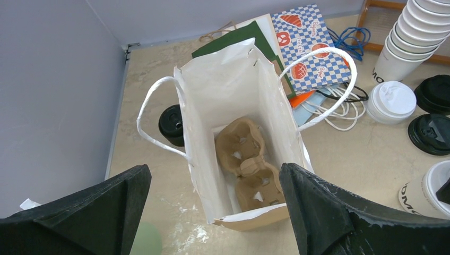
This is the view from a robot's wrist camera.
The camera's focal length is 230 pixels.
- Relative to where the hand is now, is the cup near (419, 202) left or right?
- Right.
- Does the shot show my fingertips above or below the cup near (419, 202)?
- Above.
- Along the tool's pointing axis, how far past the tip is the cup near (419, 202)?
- 84 mm.
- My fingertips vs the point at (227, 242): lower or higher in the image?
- Higher.
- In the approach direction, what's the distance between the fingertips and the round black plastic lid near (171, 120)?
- 282 mm.
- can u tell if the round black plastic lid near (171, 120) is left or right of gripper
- Left.
